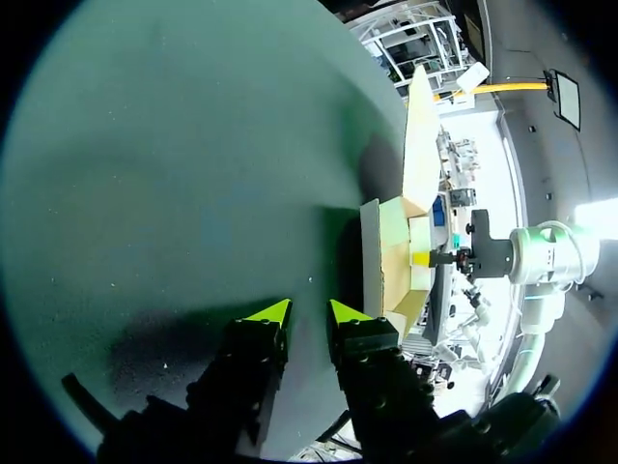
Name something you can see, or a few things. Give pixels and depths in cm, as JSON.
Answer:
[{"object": "box", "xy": [394, 261], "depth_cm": 26.0}]

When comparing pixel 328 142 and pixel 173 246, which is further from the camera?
pixel 328 142

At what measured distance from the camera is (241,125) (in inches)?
4.04

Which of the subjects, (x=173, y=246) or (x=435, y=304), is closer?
(x=173, y=246)

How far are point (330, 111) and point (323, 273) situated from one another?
15.0 cm

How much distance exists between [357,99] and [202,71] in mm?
219

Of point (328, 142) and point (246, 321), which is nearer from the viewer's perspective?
point (246, 321)

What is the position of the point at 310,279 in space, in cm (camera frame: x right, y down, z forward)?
(0.0, 3.6, 13.4)

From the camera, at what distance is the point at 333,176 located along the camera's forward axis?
0.167 metres

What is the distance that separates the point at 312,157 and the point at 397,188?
21.1 cm

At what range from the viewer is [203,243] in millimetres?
83

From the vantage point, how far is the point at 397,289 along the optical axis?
267 mm

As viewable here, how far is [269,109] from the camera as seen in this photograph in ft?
0.390

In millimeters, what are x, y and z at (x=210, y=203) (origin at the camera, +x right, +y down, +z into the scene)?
(-47, -11, 87)

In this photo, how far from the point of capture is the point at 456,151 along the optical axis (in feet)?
12.127

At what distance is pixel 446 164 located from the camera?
12.086 feet

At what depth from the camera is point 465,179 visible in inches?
141.14

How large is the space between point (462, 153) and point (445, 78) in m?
1.897
